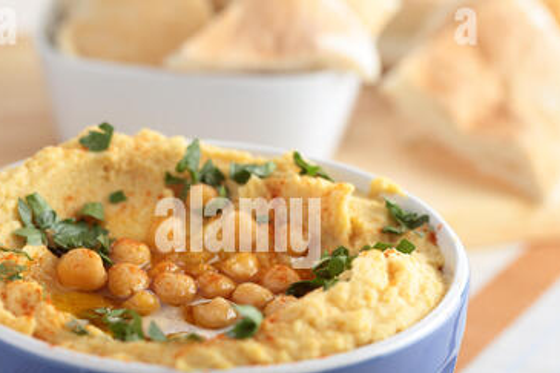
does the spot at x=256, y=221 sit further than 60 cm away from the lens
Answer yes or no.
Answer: No.
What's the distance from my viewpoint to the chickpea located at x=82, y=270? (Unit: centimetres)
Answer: 35.9 cm.
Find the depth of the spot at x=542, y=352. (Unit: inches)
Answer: 18.7 in.
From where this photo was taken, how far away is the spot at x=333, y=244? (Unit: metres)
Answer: 0.379 m.
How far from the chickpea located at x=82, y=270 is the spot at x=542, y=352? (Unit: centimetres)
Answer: 18.1 cm.
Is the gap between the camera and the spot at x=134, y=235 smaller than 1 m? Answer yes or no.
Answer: Yes.
